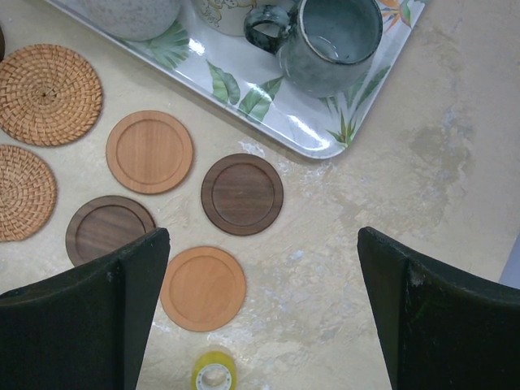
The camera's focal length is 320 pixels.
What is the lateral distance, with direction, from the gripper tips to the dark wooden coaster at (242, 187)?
0.9 inches to the left.

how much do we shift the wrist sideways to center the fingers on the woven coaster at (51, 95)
8.7 inches to the left.

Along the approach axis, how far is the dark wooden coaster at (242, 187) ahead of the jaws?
5.9 inches.

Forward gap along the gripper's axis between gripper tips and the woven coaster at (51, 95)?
8.2 inches.

